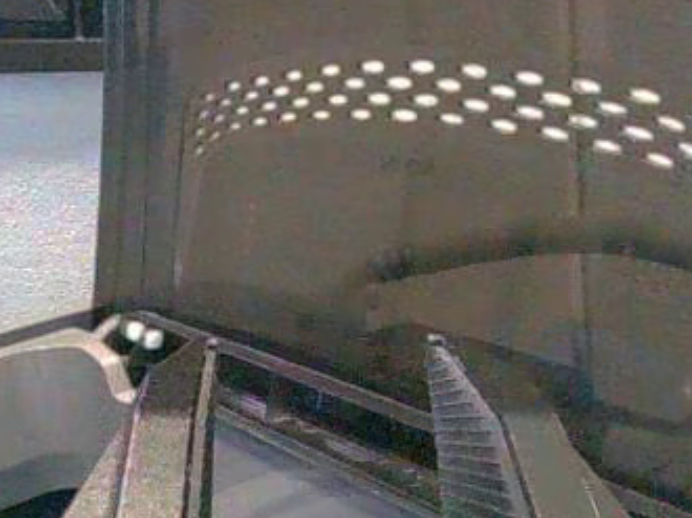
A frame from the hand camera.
If I drew a straight line from the spot at (481,294) to the spot at (233,418), how long would it be?
[A] 8 cm [B] 43 cm [C] 14 cm [D] 25 cm
Answer: C
If I drew a straight line from the spot at (437,154) to the spot at (617,227), how long would it be?
[A] 1 cm [B] 2 cm [C] 4 cm [D] 8 cm
Answer: D
If I drew a straight line from the spot at (678,319) to the spot at (495,443), how long would it be?
[A] 62 cm [B] 12 cm [C] 21 cm [D] 36 cm
Answer: C
